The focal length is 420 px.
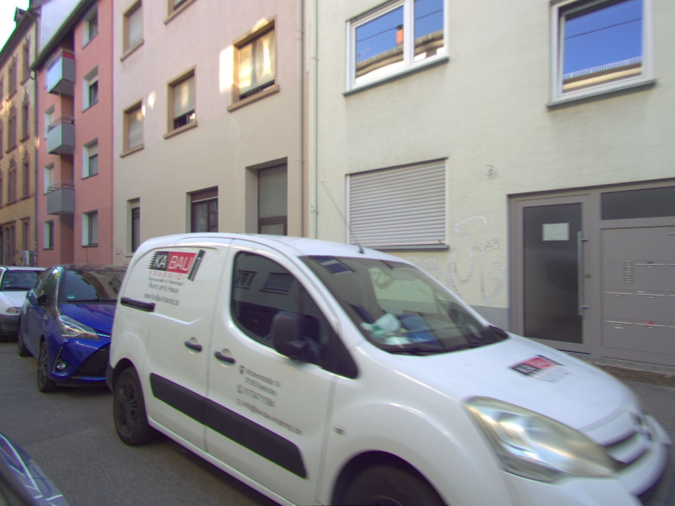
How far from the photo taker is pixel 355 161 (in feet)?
24.3

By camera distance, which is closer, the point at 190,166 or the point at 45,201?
the point at 190,166

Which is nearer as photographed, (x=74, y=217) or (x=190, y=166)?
(x=190, y=166)

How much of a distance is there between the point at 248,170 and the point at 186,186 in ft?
9.04

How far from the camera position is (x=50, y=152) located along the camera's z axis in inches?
759

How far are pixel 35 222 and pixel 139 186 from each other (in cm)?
1302

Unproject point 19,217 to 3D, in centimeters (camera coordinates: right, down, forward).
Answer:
(-1879, -206, 2575)

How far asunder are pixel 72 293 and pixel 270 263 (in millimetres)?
5475

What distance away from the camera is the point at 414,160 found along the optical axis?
21.7 feet

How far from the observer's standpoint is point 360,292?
387 centimetres

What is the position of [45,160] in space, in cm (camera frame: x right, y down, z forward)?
(-1476, -458, 2197)

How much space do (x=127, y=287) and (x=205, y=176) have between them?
25.1ft

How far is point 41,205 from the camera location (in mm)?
22243

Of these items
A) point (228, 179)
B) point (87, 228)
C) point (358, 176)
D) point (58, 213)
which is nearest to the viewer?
point (358, 176)

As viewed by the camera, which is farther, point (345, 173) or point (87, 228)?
point (87, 228)

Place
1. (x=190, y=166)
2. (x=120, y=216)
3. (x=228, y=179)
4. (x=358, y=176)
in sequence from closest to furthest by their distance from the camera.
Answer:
(x=358, y=176), (x=228, y=179), (x=190, y=166), (x=120, y=216)

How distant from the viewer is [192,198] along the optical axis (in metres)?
11.7

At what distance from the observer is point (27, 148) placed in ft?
80.8

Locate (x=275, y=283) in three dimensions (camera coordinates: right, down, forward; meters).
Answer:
(-0.48, 0.23, 3.33)

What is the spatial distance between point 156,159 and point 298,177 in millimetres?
6784

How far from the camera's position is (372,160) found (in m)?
7.15

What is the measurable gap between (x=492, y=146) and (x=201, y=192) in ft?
26.5

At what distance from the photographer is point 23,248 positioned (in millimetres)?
25196
